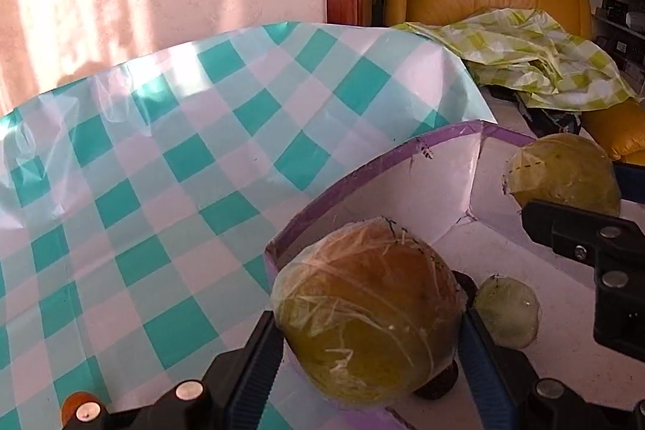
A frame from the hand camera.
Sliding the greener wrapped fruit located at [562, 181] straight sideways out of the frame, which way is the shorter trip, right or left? right
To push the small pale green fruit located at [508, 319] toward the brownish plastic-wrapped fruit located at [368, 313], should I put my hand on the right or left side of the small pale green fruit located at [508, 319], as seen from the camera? right
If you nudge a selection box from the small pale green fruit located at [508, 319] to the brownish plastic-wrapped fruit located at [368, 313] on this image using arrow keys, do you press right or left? left
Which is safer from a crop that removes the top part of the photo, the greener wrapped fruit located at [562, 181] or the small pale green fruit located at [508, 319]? the small pale green fruit
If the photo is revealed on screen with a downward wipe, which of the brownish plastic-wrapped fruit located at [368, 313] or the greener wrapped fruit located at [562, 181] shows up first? the greener wrapped fruit
